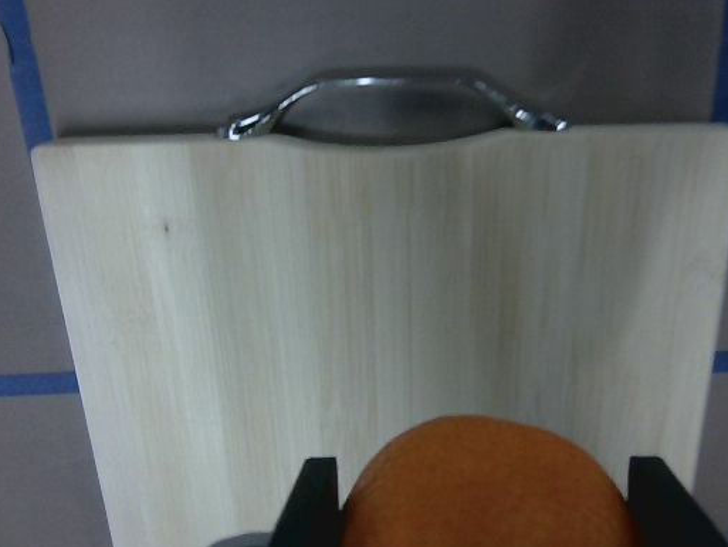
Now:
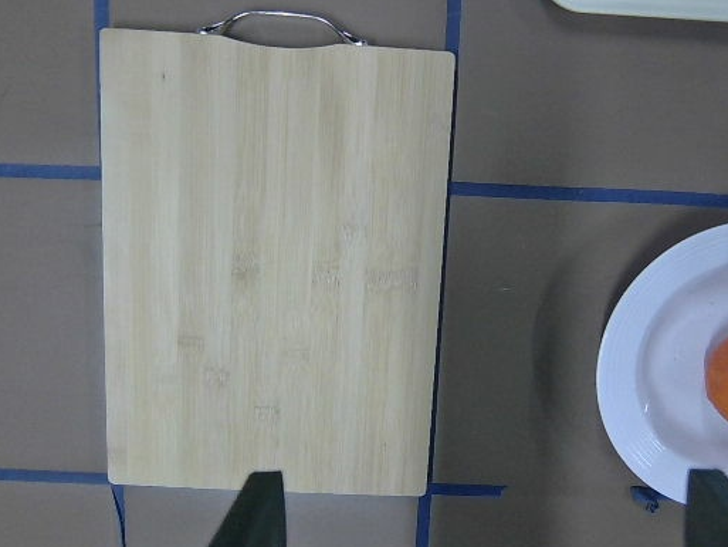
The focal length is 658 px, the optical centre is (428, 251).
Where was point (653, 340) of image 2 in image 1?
out of view
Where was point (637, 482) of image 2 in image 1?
out of view
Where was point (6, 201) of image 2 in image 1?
out of view
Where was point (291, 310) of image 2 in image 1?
hidden
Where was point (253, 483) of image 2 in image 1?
on the gripper
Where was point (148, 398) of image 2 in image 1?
out of view
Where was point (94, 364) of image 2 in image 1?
out of view
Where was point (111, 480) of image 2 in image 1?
out of view
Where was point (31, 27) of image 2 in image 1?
out of view
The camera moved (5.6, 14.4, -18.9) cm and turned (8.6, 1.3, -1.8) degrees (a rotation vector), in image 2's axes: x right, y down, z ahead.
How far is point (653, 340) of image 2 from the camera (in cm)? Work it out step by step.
Same point in image 1: out of view, so can't triangulate
Estimated depth ≈ 49.3 cm
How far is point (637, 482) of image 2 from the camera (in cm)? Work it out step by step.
Same point in image 1: out of view, so can't triangulate
Estimated depth ≈ 53.1 cm
